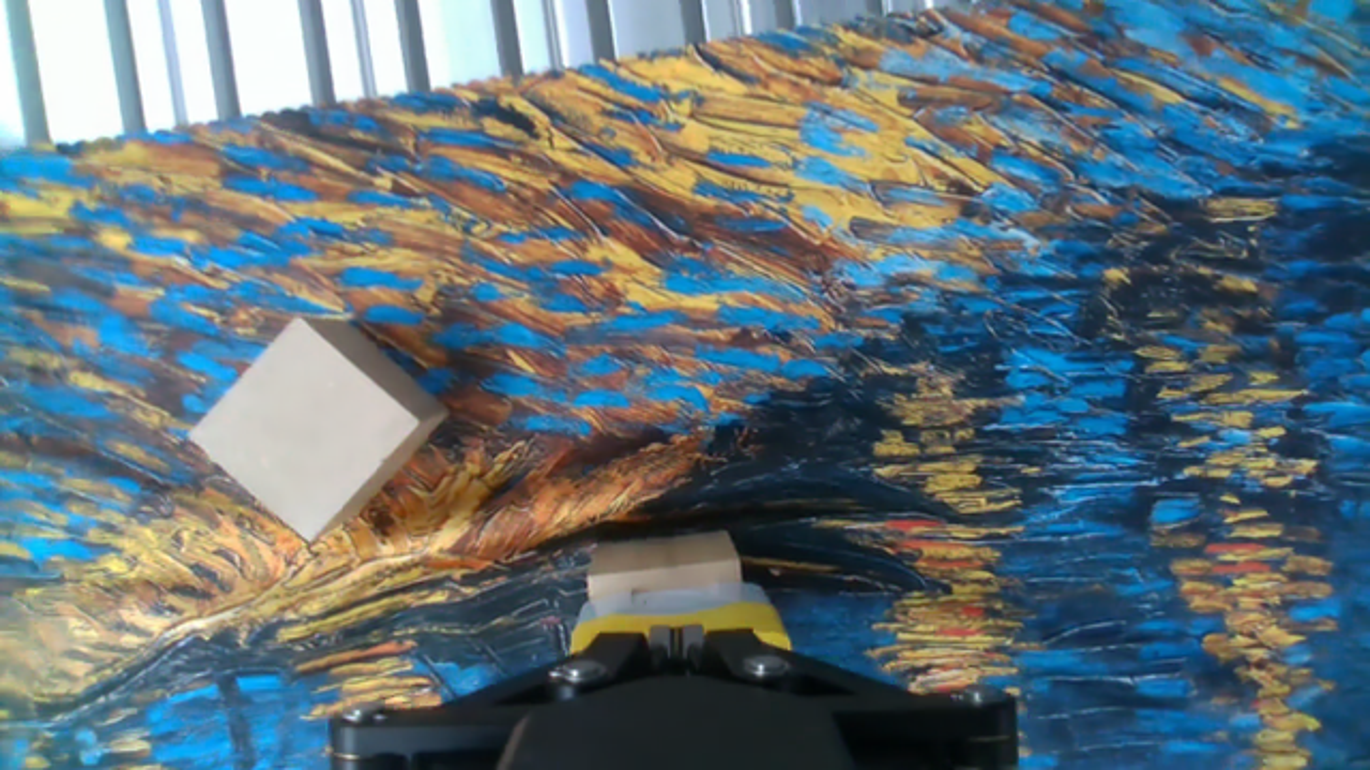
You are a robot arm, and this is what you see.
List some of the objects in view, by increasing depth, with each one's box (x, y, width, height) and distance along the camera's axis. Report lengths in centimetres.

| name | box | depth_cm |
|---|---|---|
| beige wooden cube | [191, 319, 254, 222] | 35.4 |
| beige wooden cube | [587, 530, 154, 71] | 37.5 |

